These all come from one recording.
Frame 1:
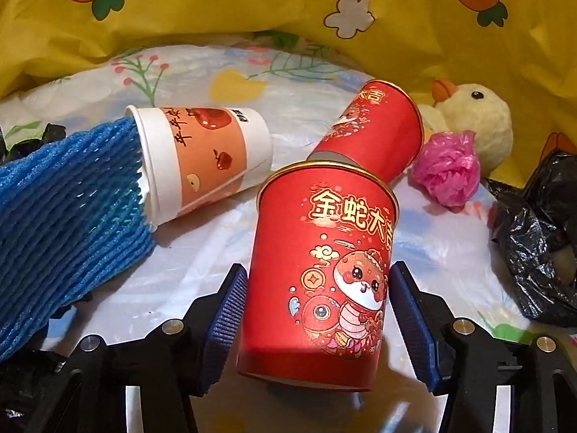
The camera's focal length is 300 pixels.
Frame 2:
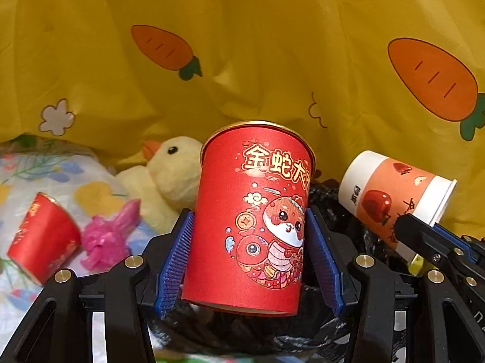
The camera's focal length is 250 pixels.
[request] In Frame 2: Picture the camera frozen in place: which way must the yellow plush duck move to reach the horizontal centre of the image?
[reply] Right
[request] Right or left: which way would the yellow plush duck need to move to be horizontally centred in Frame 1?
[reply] Left
